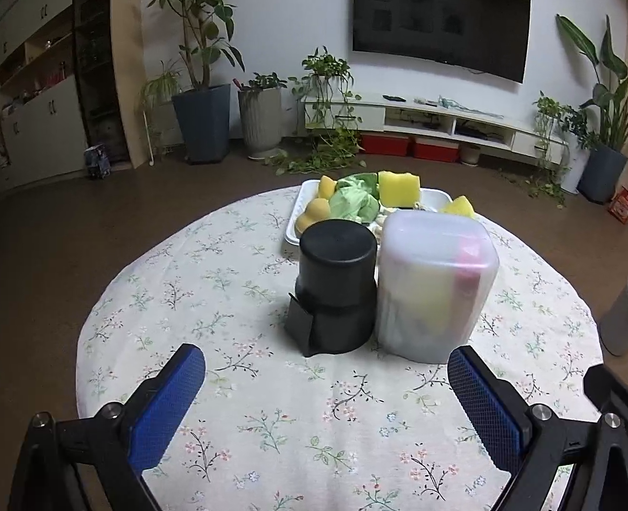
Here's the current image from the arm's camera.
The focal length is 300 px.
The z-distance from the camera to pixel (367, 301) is 0.27 m.
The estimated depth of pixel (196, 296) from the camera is 0.35 m.
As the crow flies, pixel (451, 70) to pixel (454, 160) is 0.70 m.
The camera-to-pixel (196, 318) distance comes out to 0.32 m.
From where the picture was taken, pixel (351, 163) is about 1.83 m away.
